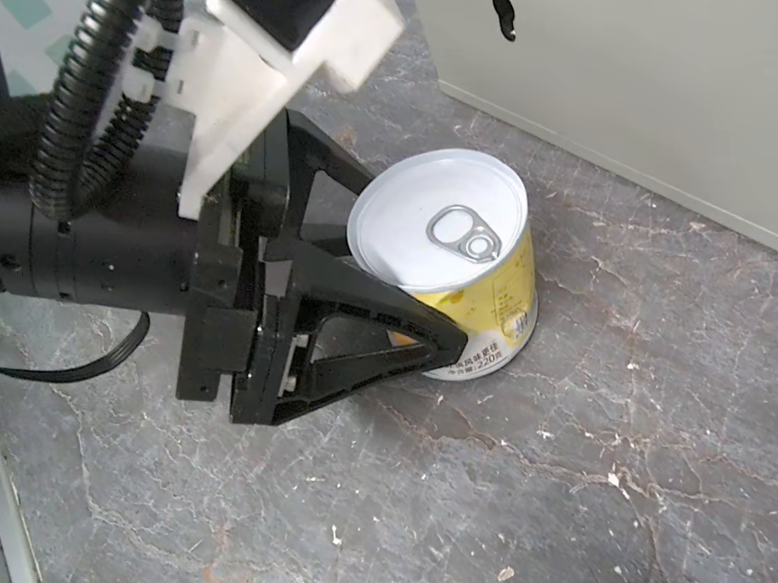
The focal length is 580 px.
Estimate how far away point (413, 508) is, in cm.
24.3
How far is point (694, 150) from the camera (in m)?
0.256
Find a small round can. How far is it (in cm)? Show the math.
Pixel: (441, 215)
Opposite edges: (400, 160), (519, 350)
Apparent size = sqrt((519 - 400)^2 + (350 - 160)^2) = 224 px
True size ≈ 9.5 cm
Depth = focal length * true size / apparent size = 580 * 9.5 / 224 = 24.6 cm
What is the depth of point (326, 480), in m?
0.259
